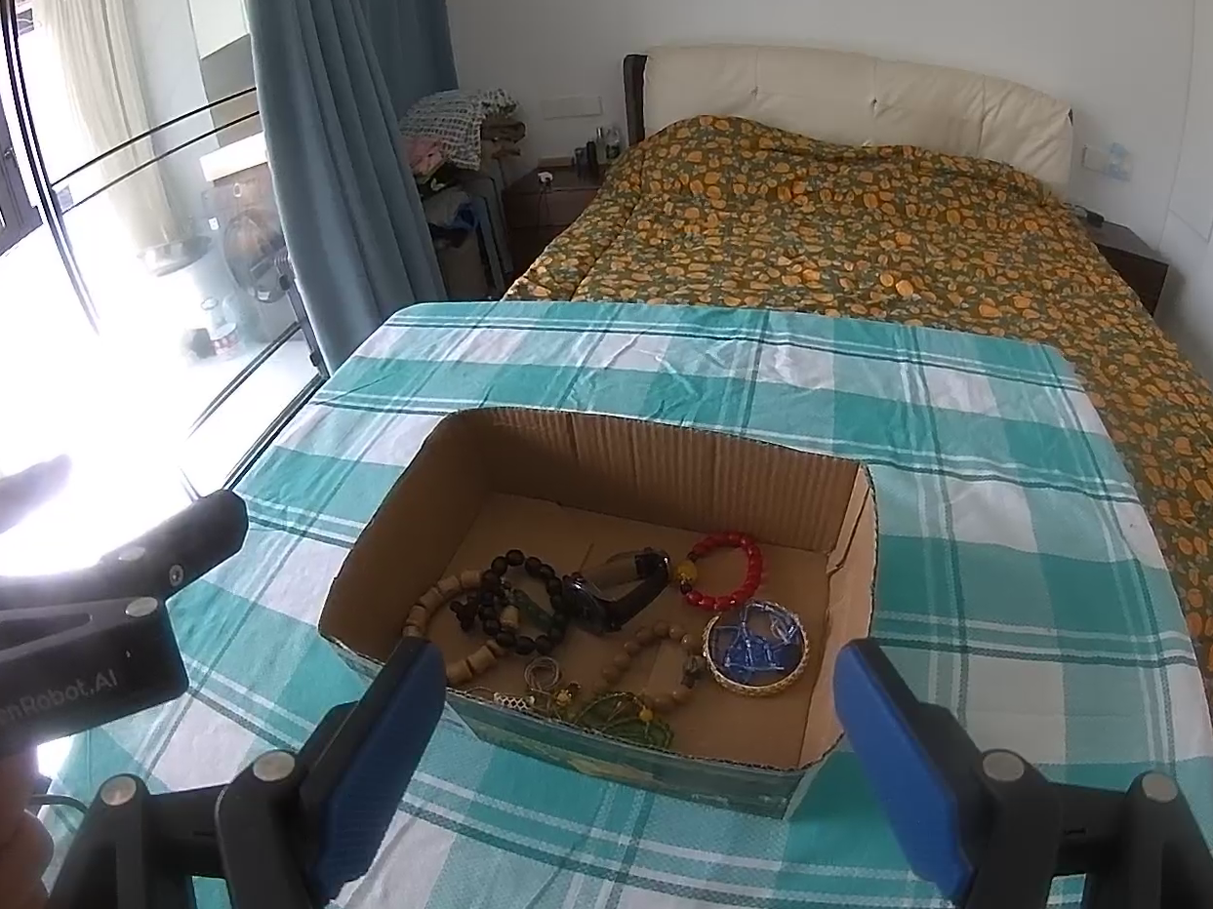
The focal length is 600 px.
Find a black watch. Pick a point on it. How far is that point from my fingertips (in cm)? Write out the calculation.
Where the fingertips would meet: pixel (640, 642), depth ≈ 12.9 cm
Black watch: pixel (600, 614), depth ≈ 36.4 cm
Ahead = object depth − fingertip depth = 36.4 − 12.9 = 23.5 cm
Right of the fingertips ≈ -2.3 cm
Down from the fingertips ≈ 4.8 cm
Total distance = √(ahead² + right² + down²) = √(23.5² + (-2.3)² + 4.8²) = 24.1 cm
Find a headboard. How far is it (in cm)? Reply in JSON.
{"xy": [855, 99], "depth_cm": 171.6}
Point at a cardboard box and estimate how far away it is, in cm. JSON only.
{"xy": [562, 487], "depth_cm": 45.0}
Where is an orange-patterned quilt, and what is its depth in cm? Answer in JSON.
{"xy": [714, 210], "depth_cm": 171.4}
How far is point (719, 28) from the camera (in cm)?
178.4
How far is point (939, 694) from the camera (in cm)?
32.5
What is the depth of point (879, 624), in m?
0.369
